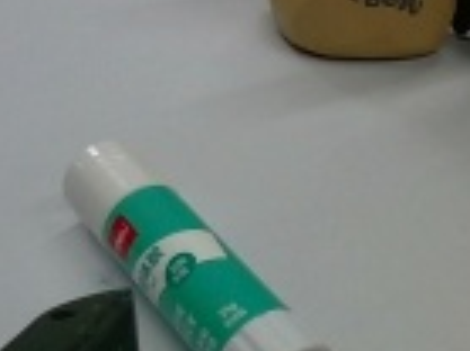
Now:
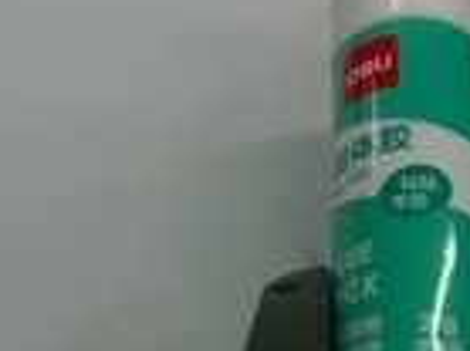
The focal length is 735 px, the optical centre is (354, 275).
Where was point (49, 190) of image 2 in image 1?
out of view
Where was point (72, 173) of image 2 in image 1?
out of view
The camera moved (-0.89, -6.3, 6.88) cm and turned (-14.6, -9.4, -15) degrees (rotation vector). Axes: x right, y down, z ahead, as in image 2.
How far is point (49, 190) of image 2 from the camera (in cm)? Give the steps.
In image 1: out of view, so can't triangulate
Depth by eye ≈ 13.8 cm
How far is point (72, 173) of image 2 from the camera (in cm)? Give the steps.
In image 1: out of view, so can't triangulate
Depth by eye ≈ 14.1 cm
